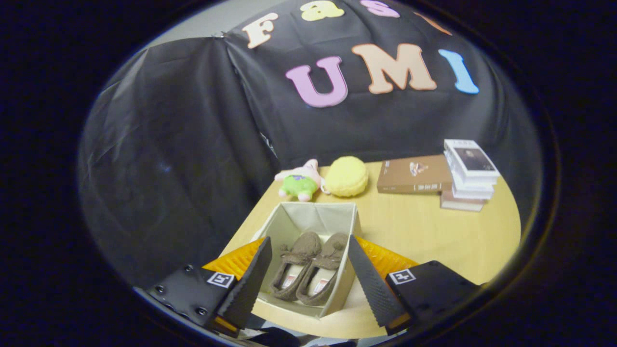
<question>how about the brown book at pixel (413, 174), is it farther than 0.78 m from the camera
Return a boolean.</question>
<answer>False</answer>
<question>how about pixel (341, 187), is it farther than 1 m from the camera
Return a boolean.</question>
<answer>False</answer>
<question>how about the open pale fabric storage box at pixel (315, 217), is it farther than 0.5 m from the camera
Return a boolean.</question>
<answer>False</answer>
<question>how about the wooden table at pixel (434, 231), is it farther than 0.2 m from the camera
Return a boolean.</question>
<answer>True</answer>
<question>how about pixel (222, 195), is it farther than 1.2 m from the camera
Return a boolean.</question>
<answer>False</answer>
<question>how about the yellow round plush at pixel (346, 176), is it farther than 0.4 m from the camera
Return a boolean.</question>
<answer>True</answer>
